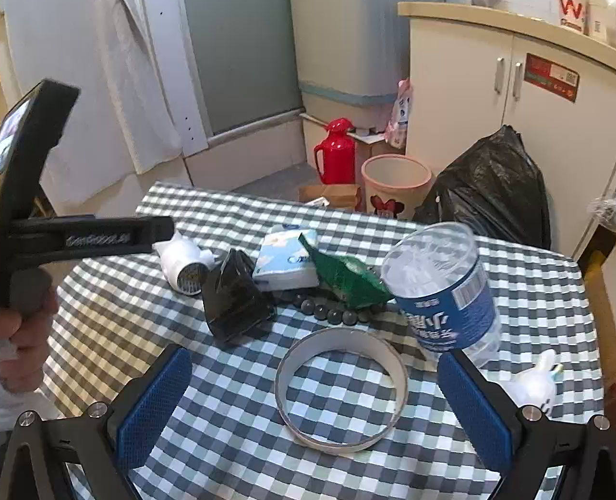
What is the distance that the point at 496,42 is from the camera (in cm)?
49.5

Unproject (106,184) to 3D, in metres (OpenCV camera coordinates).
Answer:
(-0.808, -0.270, 0.975)

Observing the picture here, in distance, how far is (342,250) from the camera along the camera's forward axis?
29.1 cm

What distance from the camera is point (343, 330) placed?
7.67 inches

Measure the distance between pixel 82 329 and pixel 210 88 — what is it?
3.695ft

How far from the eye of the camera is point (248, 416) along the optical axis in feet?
0.58

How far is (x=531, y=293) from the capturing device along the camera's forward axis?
0.22 meters

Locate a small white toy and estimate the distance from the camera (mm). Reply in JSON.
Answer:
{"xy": [535, 379], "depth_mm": 127}

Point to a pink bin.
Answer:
(395, 180)

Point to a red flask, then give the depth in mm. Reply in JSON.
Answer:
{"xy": [335, 152], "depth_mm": 979}

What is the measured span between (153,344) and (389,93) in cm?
103.3

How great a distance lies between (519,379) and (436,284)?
0.09 metres

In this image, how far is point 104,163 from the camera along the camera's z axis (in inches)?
36.21

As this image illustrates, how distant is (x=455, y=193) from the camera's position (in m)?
0.70

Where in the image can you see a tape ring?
(343, 391)

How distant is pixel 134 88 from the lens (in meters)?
0.82

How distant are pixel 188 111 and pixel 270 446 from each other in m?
1.23

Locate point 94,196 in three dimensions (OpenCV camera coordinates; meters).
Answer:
(-0.882, -0.229, 0.982)

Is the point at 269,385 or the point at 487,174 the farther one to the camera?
the point at 487,174

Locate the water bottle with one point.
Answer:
[441, 286]

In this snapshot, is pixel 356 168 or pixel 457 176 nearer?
pixel 457 176

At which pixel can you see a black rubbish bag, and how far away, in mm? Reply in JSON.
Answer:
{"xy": [489, 190], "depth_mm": 622}

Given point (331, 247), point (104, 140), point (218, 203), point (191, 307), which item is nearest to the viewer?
point (191, 307)
